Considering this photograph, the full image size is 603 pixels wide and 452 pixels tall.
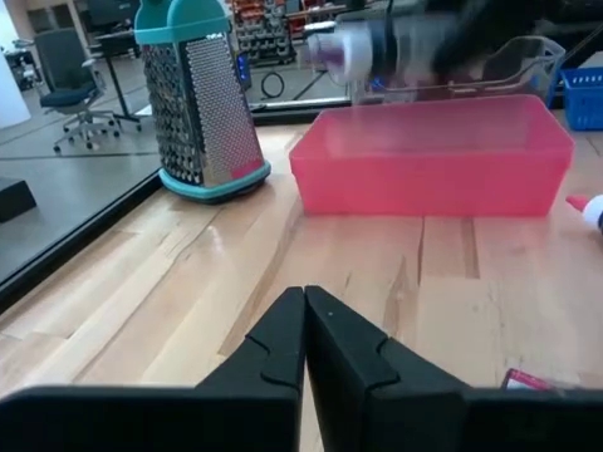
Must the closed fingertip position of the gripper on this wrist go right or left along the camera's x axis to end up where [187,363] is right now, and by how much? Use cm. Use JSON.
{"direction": "left", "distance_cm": 8.1}

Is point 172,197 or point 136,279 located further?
point 172,197

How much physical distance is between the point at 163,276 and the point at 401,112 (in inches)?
13.69

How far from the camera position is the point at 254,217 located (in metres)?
0.456

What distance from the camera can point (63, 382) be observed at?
27.4cm

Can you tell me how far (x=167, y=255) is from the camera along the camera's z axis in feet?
1.338

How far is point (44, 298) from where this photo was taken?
0.365m

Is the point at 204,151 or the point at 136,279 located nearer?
the point at 136,279

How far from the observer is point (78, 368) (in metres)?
0.284

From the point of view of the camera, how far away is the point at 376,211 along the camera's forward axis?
414mm

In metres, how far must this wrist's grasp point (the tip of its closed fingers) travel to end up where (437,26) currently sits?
0.233

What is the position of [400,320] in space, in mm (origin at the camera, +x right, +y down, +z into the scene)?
(69, 67, 294)

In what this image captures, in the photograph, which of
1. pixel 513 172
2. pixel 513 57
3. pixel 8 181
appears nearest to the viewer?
pixel 513 172

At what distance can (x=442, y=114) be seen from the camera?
508mm

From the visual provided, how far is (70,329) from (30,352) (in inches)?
1.29

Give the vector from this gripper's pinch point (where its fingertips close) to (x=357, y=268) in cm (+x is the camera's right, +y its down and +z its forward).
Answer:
(4.6, 1.6, 24.4)

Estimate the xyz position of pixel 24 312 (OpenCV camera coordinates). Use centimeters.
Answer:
(-25.5, 7.9, 35.1)

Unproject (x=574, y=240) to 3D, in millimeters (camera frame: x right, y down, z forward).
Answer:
(224, 12, 353)

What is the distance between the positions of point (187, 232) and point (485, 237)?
11.64 inches

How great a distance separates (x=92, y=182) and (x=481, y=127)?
332.4cm

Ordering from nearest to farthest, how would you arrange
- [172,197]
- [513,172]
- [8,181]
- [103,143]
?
1. [513,172]
2. [172,197]
3. [8,181]
4. [103,143]

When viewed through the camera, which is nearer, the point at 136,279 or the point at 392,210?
the point at 136,279

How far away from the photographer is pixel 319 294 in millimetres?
100

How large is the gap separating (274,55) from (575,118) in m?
4.497

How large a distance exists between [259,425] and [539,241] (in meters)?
0.379

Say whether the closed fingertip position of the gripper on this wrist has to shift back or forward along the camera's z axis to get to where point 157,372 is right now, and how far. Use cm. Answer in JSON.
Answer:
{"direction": "forward", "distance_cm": 16.5}

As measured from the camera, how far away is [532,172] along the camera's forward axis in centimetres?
35.5
